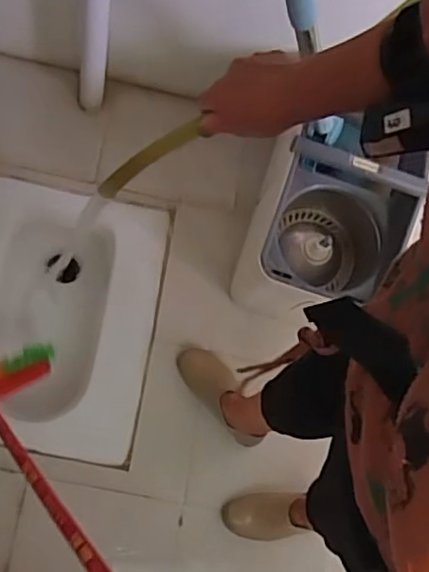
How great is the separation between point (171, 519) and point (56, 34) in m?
0.93

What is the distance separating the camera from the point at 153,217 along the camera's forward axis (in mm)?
1195

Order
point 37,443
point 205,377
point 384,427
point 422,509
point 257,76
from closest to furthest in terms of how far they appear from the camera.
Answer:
point 422,509 < point 384,427 < point 257,76 < point 37,443 < point 205,377

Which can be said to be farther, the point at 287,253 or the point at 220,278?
the point at 220,278

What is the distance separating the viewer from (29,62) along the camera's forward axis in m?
1.20

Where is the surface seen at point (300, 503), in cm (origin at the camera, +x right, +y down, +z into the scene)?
(15.3, 39.5, 107.2)

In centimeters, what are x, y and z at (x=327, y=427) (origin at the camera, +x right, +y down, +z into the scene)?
(16.1, 20.8, 87.6)

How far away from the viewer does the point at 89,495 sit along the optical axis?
1057 mm

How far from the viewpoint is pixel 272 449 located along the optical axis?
1.13m

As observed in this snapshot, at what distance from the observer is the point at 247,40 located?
1.11 m

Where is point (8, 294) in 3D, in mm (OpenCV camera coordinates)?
(-438, 17, 1203)

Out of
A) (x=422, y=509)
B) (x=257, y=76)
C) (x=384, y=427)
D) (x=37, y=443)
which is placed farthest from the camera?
(x=37, y=443)

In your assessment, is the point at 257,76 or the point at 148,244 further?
the point at 148,244

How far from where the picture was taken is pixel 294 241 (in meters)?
1.10

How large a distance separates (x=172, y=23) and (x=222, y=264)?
0.46 meters

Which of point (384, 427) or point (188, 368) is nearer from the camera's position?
point (384, 427)

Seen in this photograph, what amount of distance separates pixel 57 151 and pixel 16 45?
222 mm

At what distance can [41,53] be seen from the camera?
116.3cm

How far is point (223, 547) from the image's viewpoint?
1.08m

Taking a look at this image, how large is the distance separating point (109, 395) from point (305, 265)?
434 millimetres

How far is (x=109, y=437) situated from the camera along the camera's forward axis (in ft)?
3.54

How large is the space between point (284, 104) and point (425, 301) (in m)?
0.27

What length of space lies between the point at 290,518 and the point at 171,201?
2.130ft
